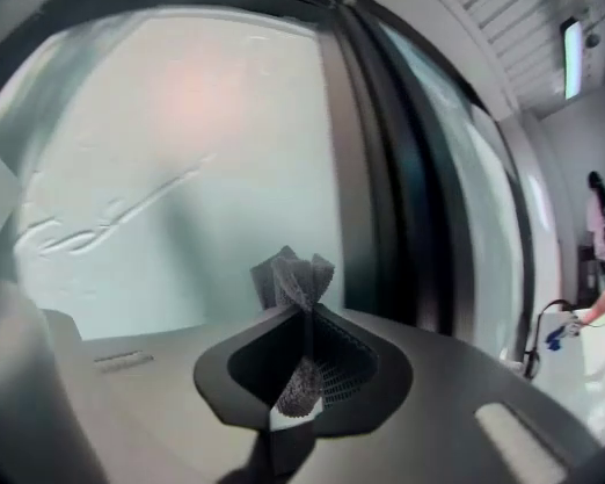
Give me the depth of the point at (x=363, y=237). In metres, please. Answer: I'd estimate 0.153 m.
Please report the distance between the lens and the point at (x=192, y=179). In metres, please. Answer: It's 0.143 m away.
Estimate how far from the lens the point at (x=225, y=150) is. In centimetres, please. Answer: I'd say 15.7 cm.
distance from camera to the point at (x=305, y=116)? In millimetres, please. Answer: Approximately 195 mm.
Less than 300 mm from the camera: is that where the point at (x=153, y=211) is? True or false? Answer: true
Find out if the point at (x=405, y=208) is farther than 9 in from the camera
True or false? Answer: false
